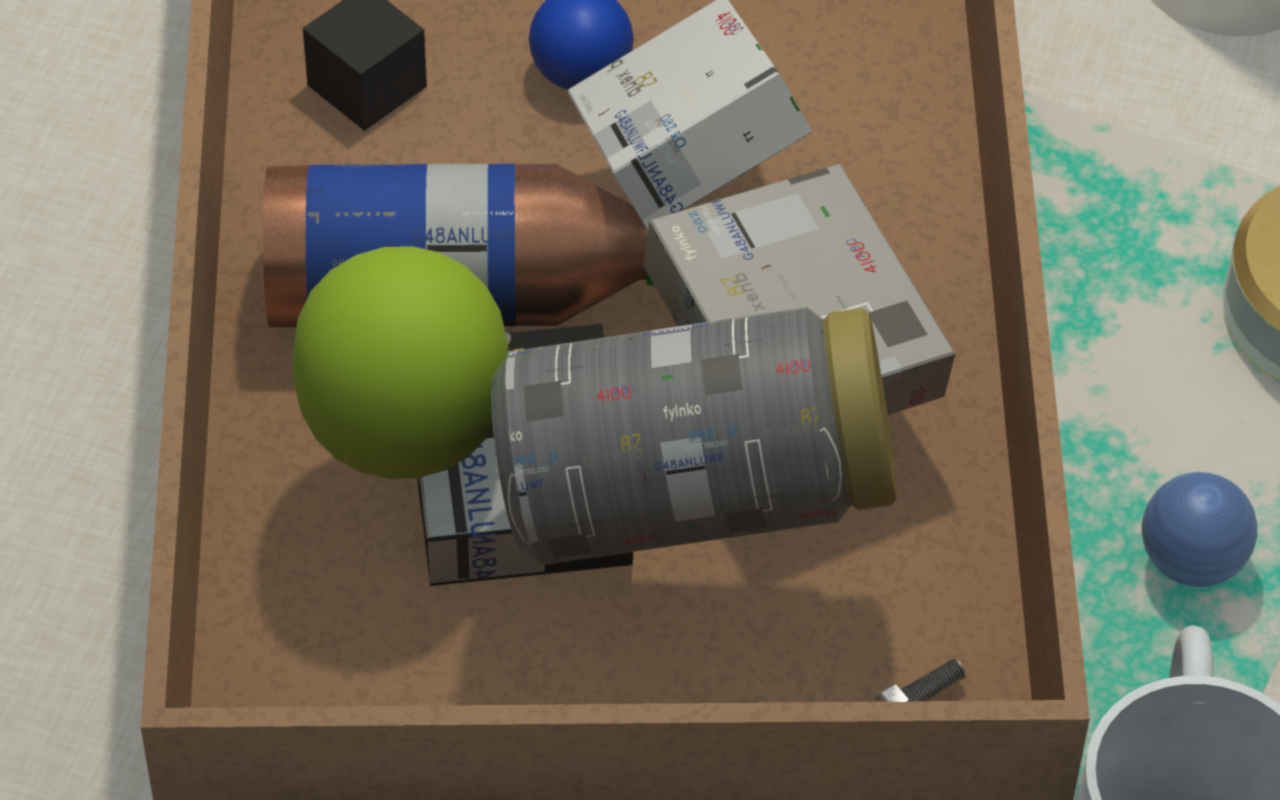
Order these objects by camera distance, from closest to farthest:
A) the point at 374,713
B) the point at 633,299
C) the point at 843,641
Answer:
1. the point at 374,713
2. the point at 843,641
3. the point at 633,299

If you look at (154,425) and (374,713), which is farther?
(154,425)

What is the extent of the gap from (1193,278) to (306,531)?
1.127 ft

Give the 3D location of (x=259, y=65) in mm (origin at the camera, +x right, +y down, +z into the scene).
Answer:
(-146, -129, 1457)

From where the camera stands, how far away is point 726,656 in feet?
4.258

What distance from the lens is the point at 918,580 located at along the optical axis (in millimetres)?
1318

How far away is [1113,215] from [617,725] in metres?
0.337

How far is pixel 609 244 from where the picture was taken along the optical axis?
4.428 feet

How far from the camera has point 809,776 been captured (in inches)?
48.22

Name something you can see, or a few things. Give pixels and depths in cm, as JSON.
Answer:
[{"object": "bolt", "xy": [925, 684], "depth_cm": 128.1}, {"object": "cube", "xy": [365, 59], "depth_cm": 141.6}]

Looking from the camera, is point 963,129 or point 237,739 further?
point 963,129

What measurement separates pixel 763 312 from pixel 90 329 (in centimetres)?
25.4

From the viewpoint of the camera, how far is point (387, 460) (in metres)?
1.265

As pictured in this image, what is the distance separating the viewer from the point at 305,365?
4.144 feet

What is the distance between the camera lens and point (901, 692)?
1275 mm

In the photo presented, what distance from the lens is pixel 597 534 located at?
1230mm

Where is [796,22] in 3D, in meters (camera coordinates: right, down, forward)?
(0.061, -0.147, 1.474)

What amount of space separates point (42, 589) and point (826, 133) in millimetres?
348
